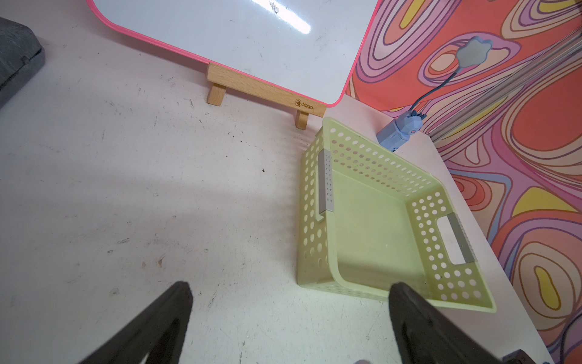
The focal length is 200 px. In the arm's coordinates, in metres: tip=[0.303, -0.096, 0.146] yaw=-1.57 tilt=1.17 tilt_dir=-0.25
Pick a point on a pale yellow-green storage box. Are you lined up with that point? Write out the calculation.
Pale yellow-green storage box: pixel (377, 163)
Going straight down, the gripper lands at: (221, 316)
Error right in the image ≈ 0.211 m
Error up in the image ≈ 0.214 m
Image right, in the arm's axes = (cos(yaw), sin(yaw)) = (cos(-1.57), sin(-1.57)) = (0.001, -1.000)
Image up, in the arm's axes = (-sin(yaw), cos(yaw)) = (1.000, 0.001)
Move = error right × image right + error up × image up = 0.211 × (0.001, -1.000) + 0.214 × (1.000, 0.001) = (0.214, -0.211) m
Goal = tip + move = (0.303, -0.096) + (0.214, -0.211) = (0.517, -0.307) m
Length of the move = √(0.214² + (-0.211)²) = 0.301 m
Lined up (within 0.02 m)? 0.301 ≥ 0.02, so no
